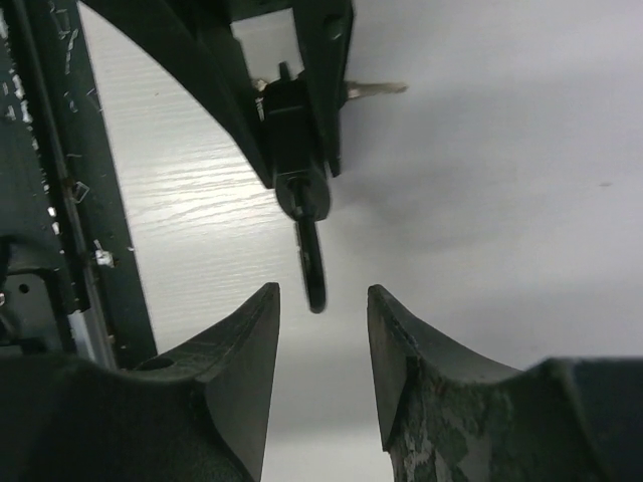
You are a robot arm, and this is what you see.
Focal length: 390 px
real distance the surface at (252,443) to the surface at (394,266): 0.17 m.
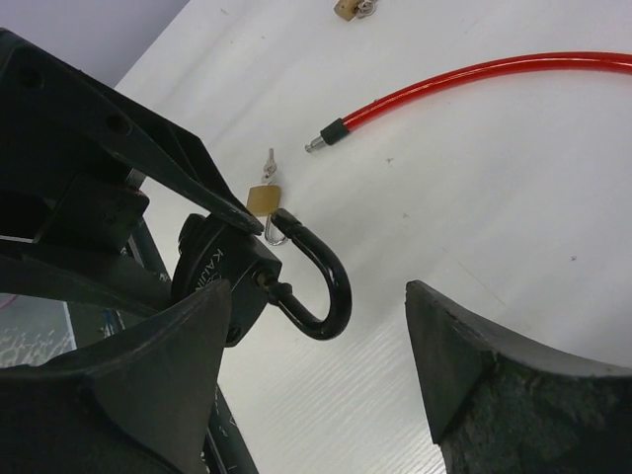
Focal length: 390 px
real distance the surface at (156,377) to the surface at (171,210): 0.45 m.
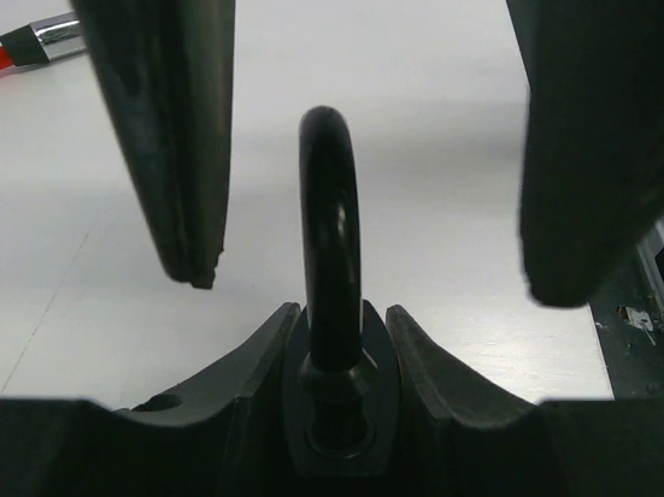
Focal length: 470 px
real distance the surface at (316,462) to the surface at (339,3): 0.39 m.
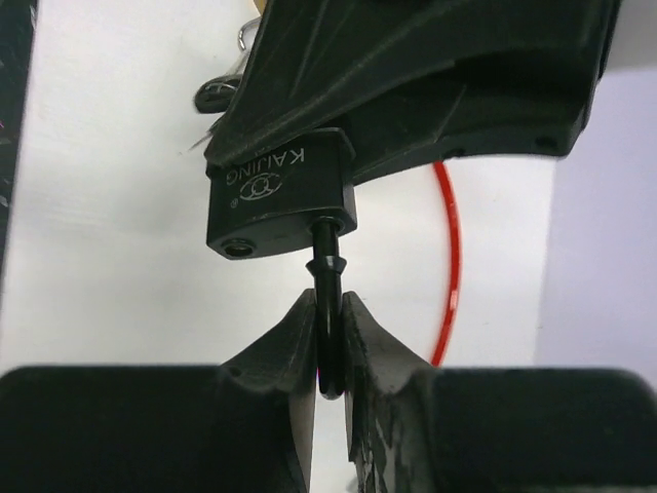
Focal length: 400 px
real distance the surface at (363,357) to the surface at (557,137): 0.11 m.
